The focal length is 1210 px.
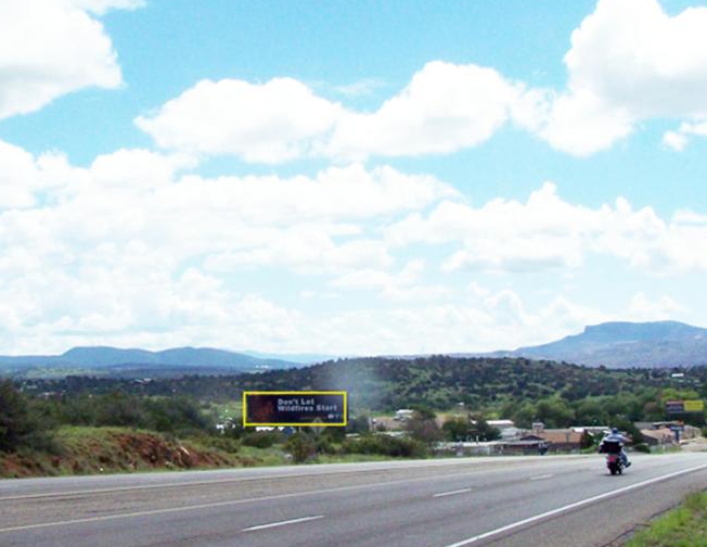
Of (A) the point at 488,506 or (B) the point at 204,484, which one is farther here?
(B) the point at 204,484

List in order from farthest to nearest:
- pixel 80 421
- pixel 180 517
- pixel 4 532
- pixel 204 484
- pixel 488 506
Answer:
1. pixel 80 421
2. pixel 204 484
3. pixel 488 506
4. pixel 180 517
5. pixel 4 532

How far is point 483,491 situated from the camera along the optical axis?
30406mm

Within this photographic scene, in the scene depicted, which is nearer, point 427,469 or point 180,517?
point 180,517

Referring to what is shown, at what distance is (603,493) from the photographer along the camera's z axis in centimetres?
3050

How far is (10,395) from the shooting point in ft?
138

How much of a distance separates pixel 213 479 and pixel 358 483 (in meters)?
4.25

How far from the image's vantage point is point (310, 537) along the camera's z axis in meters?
18.0

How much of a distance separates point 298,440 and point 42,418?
24151 millimetres

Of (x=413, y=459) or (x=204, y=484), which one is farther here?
(x=413, y=459)

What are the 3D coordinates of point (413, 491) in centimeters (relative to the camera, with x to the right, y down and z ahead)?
(148, 535, 2987)

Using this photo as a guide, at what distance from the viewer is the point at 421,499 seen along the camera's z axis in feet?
87.9

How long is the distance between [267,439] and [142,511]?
49.7m

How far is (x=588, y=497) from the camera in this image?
28744mm

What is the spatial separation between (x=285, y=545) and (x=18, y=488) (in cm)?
1247

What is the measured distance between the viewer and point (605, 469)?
44734 millimetres

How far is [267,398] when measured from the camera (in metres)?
79.5

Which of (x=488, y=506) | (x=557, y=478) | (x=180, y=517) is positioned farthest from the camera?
(x=557, y=478)

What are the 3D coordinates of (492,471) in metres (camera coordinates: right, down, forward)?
(4.82, 6.85, 41.99)

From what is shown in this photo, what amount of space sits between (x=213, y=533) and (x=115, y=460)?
92.8ft

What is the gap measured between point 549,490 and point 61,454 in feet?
61.5

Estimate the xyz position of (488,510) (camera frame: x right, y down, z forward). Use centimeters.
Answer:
(267, 469, 2402)

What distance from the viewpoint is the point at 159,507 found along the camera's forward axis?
22789 mm
